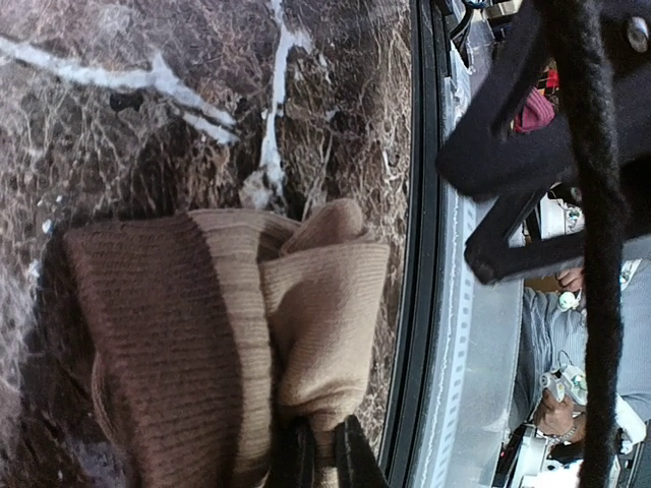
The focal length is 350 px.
Euclidean distance the sock at (305, 305) to pixel (173, 307) (mm):
33
straight-line distance pixel (312, 357) to pixel (160, 44) (mm):
88
pixel (255, 139) to pixel (397, 242) straight line (mm):
92
range offset pixel (397, 242) behind pixel (312, 357) (mm):
82
the sock at (305, 305) distance from lens (mm):
86
pixel (173, 307) depth (from camera) (mm):
65
